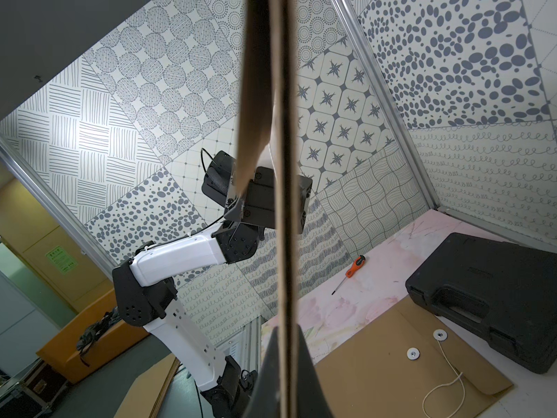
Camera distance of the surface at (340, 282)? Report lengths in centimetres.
Its depth is about 76.7 centimetres.
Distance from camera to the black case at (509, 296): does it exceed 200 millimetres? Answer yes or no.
yes
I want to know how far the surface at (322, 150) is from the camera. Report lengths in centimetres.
Around 75.1 centimetres.
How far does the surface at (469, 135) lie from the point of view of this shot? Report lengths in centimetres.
Its depth is about 52.3 centimetres.
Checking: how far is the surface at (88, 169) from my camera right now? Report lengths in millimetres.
Around 713 millimetres.
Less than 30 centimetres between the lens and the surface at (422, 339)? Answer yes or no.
no
